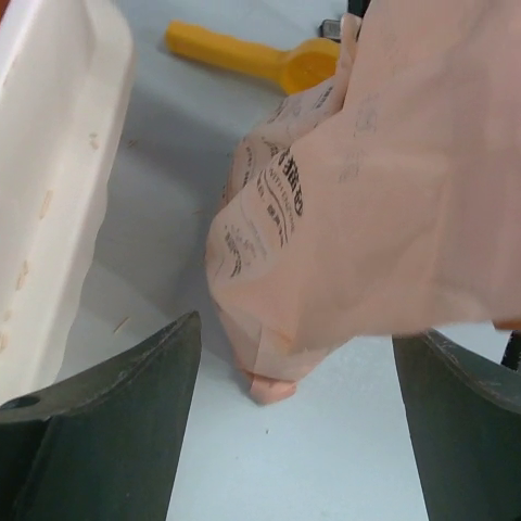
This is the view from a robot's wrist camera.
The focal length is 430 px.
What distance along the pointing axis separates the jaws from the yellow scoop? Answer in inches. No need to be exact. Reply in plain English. The remaining forward travel before the fingers are even with the yellow scoop is 12 inches.
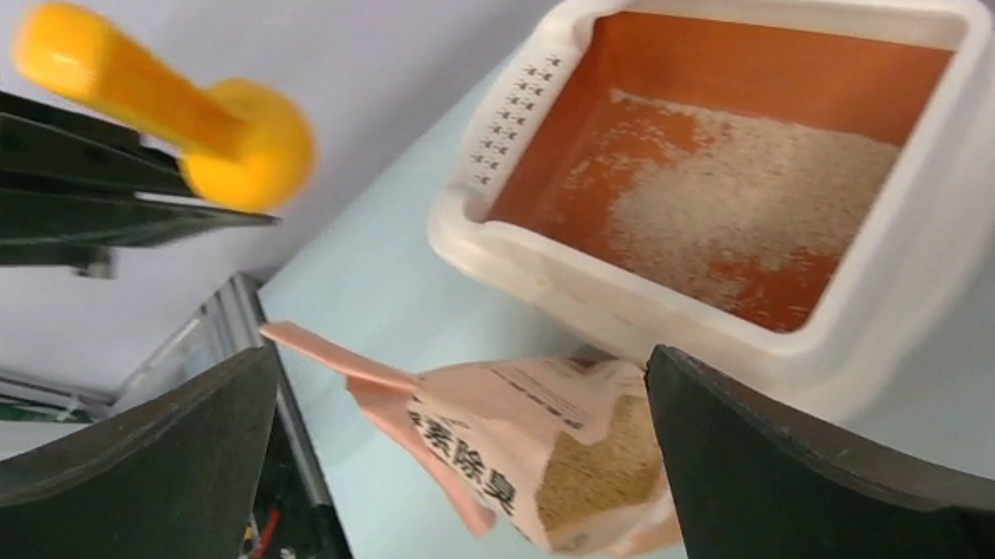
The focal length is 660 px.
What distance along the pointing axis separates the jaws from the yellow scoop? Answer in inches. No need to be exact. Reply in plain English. The remaining forward travel before the fingers are even with the yellow scoop is 5 inches.
